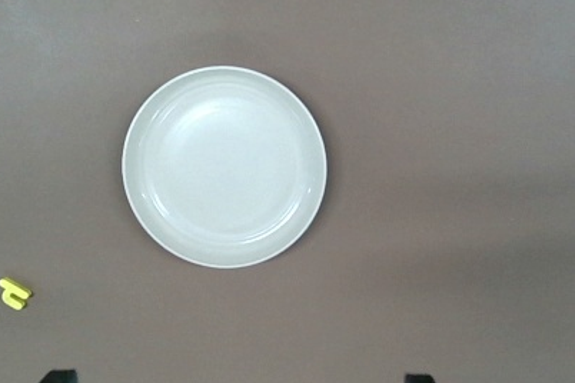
[INFO] the beige plate width across: 0.20 m.
[INFO] the beige plate distance to camera: 0.56 m.
